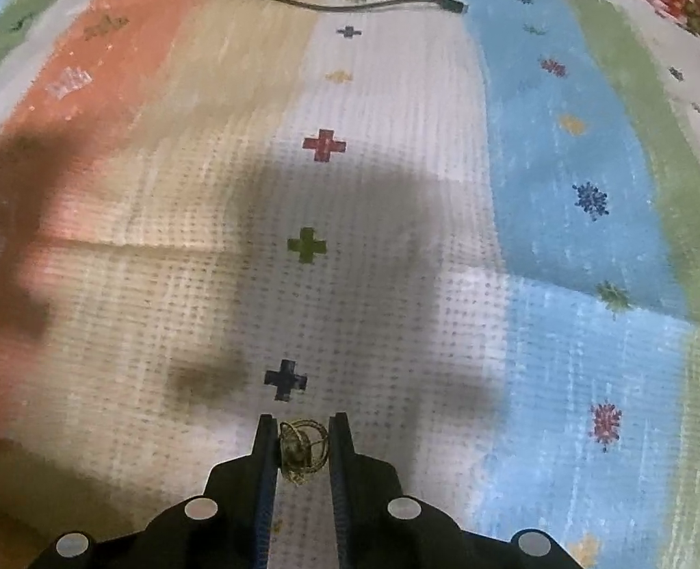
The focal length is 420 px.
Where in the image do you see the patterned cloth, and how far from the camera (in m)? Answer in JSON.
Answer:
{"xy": [379, 292], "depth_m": 0.169}

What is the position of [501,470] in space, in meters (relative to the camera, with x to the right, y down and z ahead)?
(0.060, 0.070, 0.144)

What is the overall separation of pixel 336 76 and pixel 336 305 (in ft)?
0.459

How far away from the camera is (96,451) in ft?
0.458

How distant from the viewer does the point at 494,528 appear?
13.6 centimetres

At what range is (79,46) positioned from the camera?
23.7 centimetres

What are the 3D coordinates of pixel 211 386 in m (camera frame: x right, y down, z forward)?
(-0.054, 0.039, 0.154)

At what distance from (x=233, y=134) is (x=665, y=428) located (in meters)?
0.261

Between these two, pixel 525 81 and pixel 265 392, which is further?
pixel 525 81

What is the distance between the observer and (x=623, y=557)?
0.431 ft

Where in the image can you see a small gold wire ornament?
(301, 450)

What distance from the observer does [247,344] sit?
0.161m

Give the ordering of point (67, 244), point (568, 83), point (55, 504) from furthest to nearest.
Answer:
point (568, 83) > point (67, 244) > point (55, 504)

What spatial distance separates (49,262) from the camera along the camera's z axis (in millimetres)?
170

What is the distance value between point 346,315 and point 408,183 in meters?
0.071

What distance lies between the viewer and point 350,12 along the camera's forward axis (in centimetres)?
25.4

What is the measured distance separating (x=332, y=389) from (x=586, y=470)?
0.377 feet

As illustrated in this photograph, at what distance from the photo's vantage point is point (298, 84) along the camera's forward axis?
218mm

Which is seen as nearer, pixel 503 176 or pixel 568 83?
pixel 503 176
